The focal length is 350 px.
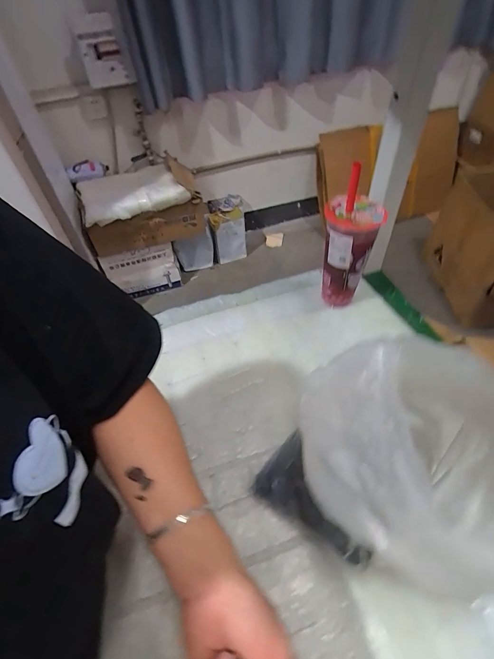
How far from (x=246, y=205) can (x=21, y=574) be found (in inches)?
76.72

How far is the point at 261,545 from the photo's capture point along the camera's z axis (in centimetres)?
40.9

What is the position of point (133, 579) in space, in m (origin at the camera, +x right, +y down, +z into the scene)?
(-0.127, 0.280, 0.395)

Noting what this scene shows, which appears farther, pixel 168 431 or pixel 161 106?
pixel 161 106

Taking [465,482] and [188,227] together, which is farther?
[188,227]

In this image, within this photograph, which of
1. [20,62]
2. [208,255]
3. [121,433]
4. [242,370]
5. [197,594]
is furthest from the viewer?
[208,255]

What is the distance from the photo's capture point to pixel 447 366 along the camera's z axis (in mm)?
324

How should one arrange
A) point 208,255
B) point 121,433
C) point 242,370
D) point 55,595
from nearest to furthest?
point 121,433, point 55,595, point 242,370, point 208,255

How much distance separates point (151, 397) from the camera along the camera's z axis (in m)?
0.354

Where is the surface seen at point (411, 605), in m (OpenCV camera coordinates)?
(0.171, 0.288, 0.367)

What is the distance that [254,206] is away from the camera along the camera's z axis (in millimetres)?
2040

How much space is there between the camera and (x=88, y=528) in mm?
410

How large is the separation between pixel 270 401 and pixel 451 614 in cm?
30.7

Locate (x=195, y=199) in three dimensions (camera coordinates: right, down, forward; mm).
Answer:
(-217, -547, 1482)

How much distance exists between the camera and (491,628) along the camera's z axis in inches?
13.90

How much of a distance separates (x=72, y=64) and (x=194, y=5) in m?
0.505

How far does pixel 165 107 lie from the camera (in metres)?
1.371

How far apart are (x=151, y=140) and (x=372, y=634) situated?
168.8 cm

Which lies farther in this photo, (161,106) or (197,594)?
(161,106)

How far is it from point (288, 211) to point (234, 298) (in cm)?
155.7

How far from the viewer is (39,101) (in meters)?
1.391

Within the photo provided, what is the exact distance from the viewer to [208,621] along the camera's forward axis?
259 millimetres

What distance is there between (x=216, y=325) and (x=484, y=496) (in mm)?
448
